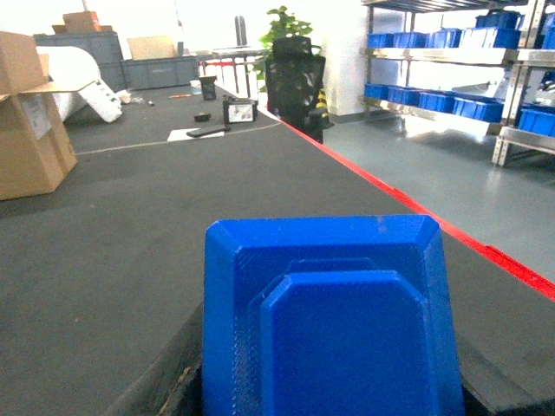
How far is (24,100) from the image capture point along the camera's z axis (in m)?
0.860

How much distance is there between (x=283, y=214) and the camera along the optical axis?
0.761m

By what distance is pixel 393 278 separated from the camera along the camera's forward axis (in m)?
0.062

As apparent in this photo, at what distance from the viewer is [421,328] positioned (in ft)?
0.203

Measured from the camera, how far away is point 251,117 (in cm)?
152.9

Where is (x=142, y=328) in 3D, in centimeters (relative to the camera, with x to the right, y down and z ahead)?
(-19.7, 15.5, 48.0)

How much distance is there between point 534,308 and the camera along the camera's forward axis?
1.554 ft

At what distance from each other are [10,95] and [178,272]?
24.92 inches

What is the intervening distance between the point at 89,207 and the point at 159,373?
35.66 inches

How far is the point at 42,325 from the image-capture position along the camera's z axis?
496 millimetres

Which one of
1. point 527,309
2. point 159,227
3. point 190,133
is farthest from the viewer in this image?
point 190,133

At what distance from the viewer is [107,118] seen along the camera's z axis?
167.2cm

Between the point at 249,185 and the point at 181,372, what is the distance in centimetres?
86.1

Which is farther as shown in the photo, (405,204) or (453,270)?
(405,204)

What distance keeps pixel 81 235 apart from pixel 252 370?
78.6cm

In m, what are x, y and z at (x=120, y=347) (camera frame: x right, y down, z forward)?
(-0.215, 0.171, 0.452)

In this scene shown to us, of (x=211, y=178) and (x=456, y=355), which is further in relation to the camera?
(x=211, y=178)

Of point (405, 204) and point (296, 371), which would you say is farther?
point (405, 204)

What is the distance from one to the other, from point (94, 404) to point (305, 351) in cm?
42.9

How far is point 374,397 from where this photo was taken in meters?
0.064

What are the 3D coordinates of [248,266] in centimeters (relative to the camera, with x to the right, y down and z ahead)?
(-0.7, 0.9, 6.3)

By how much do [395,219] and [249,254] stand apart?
1.26 inches

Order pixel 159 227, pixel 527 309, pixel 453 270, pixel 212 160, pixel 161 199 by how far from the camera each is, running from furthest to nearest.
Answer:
pixel 212 160
pixel 161 199
pixel 159 227
pixel 453 270
pixel 527 309
